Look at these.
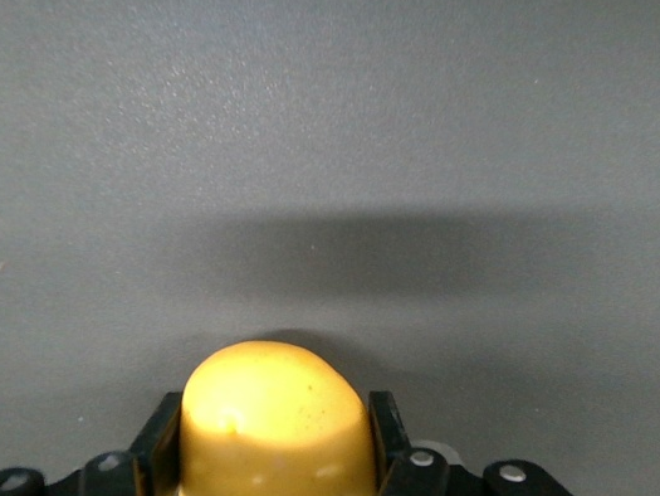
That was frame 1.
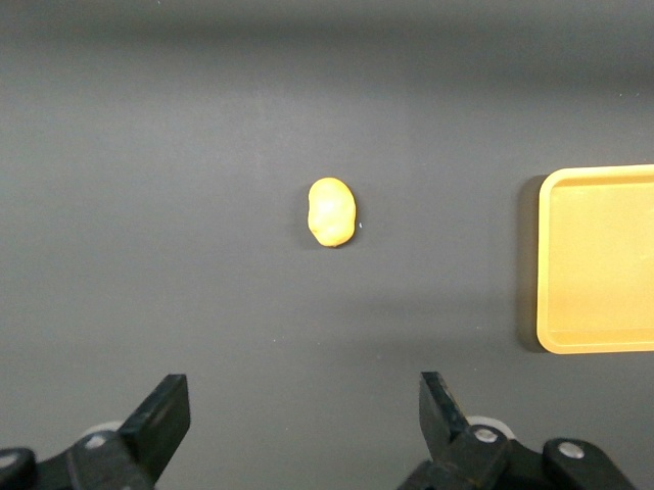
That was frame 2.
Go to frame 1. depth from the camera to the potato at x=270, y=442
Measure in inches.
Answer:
About 4.9 inches.
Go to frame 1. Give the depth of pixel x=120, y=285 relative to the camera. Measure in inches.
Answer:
Approximately 6.4 inches.
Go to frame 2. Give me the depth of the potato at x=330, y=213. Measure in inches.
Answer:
It's roughly 20.9 inches from the lens.
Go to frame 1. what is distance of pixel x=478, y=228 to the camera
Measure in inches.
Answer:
Close to 6.5 inches.
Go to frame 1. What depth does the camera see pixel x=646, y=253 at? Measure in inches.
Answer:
Depth: 6.6 inches.
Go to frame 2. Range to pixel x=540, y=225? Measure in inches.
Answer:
Approximately 21.4 inches.
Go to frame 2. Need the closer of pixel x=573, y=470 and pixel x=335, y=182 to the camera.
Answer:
Pixel x=573, y=470 is closest.
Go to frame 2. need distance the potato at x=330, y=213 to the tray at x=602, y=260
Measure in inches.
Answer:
It comes to 15.8 inches.
